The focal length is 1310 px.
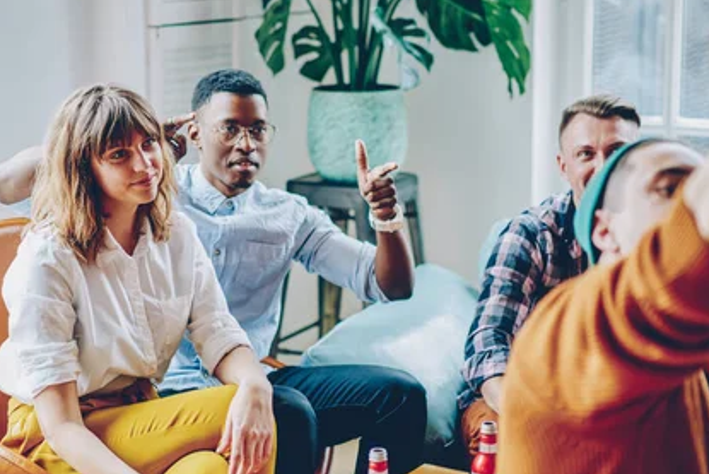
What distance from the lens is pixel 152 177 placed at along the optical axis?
2344 millimetres

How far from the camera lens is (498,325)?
2.86 meters

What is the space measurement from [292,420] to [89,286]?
1.79ft

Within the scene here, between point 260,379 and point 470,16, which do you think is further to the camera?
point 470,16

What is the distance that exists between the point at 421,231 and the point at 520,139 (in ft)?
1.37

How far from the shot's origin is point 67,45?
330 cm

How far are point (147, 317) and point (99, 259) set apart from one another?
0.14 m

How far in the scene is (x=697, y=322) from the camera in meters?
0.98

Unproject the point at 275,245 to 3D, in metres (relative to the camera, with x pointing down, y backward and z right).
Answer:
(0.02, -2.94, -0.18)

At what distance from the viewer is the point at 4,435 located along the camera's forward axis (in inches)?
98.8

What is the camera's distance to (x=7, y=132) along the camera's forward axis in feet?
10.2

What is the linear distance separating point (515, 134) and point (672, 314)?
3.09 meters

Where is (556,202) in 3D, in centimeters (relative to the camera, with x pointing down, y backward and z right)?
(-8, -293, 45)

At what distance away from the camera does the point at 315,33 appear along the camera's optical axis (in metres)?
3.77

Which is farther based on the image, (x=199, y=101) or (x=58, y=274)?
(x=199, y=101)

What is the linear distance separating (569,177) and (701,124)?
1007 millimetres

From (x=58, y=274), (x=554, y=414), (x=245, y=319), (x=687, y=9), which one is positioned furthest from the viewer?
(x=687, y=9)

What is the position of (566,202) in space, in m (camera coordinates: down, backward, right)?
(-0.08, -2.90, 0.47)

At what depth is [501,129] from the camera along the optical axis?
405 centimetres

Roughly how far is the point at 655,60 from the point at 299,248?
1292 mm

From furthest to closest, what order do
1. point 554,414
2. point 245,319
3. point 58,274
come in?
point 245,319 > point 58,274 > point 554,414

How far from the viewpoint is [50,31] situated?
323 centimetres
